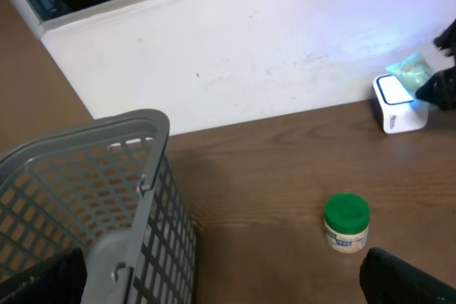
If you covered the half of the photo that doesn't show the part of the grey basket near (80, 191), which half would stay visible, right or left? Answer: left
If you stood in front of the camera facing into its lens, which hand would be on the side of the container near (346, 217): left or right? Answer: left
